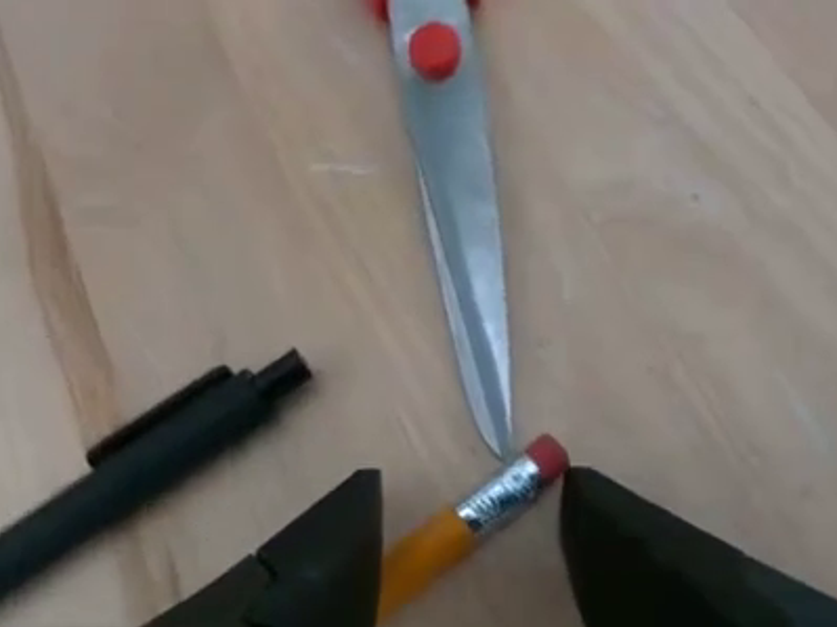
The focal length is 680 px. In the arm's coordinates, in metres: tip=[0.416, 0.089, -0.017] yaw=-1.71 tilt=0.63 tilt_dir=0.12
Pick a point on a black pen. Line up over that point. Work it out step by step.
Black pen: at (68, 533)
Going straight down, the gripper lands at: (471, 496)
Offset right in the picture ≈ -0.061 m
Offset up in the picture ≈ -0.006 m
Picture right, in the arm's axes = (cos(yaw), sin(yaw)) = (cos(-1.71), sin(-1.71)) = (-0.139, -0.990)
Picture up, in the arm's axes = (-sin(yaw), cos(yaw)) = (0.990, -0.139)
Move = offset right × picture right + offset up × picture up = -0.061 × (-0.139, -0.990) + (-0.006) × (0.990, -0.139) = (0.003, 0.061) m
New position = tip + move = (0.416, 0.089) + (0.003, 0.061) = (0.419, 0.150) m
Length of the move = √(0.003² + 0.061²) = 0.061 m
Lined up already (within 0.02 m)? 0.061 ≥ 0.02, so no
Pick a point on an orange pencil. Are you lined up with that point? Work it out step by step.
Orange pencil: at (441, 539)
Going straight down, the gripper lands at: (471, 496)
Offset right in the picture ≈ -0.003 m
Offset up in the picture ≈ -0.006 m
Picture right, in the arm's axes = (cos(yaw), sin(yaw)) = (cos(-1.71), sin(-1.71)) = (-0.139, -0.990)
Picture up, in the arm's axes = (-sin(yaw), cos(yaw)) = (0.990, -0.139)
Move = offset right × picture right + offset up × picture up = -0.003 × (-0.139, -0.990) + (-0.006) × (0.990, -0.139) = (-0.006, 0.004) m
New position = tip + move = (0.416, 0.089) + (-0.006, 0.004) = (0.410, 0.093) m
Length of the move = √((-0.006)² + 0.004²) = 0.007 m
Lined up (within 0.02 m)? 0.007 < 0.02, so yes
